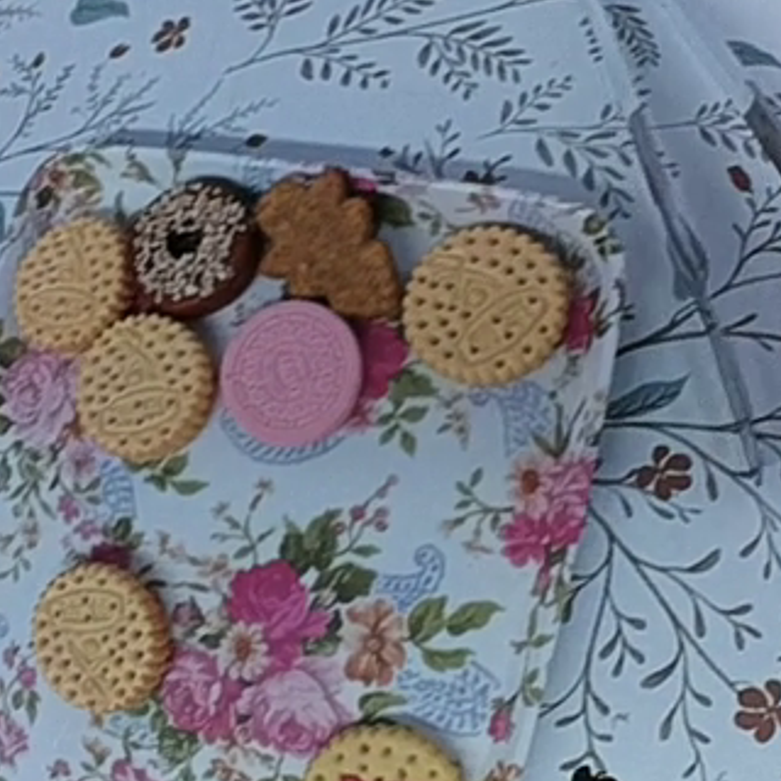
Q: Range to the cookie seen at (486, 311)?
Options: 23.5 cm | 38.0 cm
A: 23.5 cm
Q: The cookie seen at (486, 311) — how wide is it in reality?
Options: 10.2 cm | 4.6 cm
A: 4.6 cm
